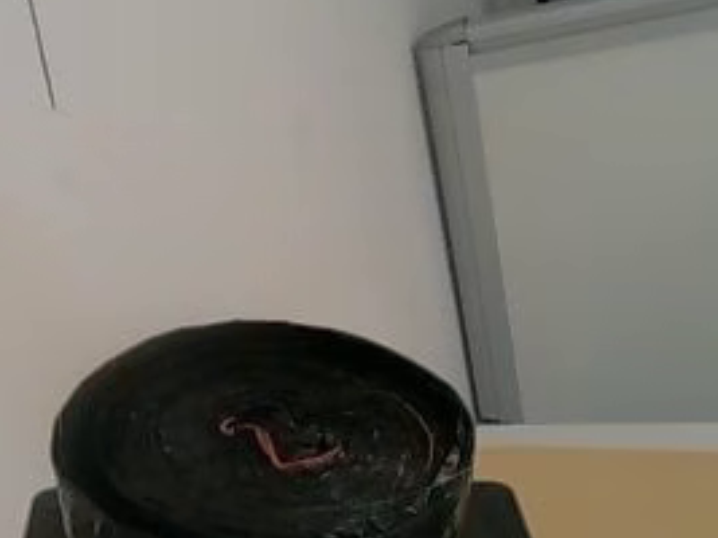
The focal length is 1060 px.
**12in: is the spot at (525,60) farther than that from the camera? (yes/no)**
Yes

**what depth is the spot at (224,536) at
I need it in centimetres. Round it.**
13cm

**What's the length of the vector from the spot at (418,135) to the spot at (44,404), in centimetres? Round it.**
46cm

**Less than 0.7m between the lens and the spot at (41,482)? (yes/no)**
Yes

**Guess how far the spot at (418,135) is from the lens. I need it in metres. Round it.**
0.73m

